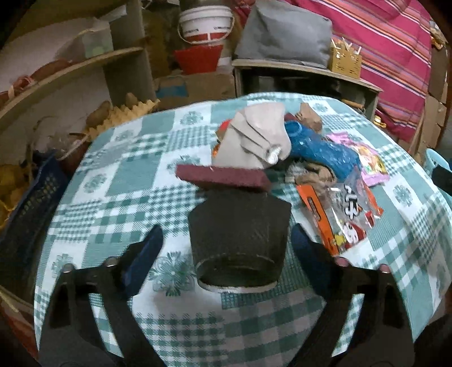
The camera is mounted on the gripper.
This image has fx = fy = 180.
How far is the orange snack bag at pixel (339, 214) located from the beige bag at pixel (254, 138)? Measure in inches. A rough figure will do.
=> 4 inches
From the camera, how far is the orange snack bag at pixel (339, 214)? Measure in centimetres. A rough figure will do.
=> 12 centimetres
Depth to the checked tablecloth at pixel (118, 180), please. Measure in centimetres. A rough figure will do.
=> 23 centimetres
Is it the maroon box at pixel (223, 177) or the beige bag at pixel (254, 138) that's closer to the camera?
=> the maroon box
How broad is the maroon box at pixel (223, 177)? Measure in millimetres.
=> 16 millimetres
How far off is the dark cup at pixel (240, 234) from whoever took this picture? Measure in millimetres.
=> 105 millimetres
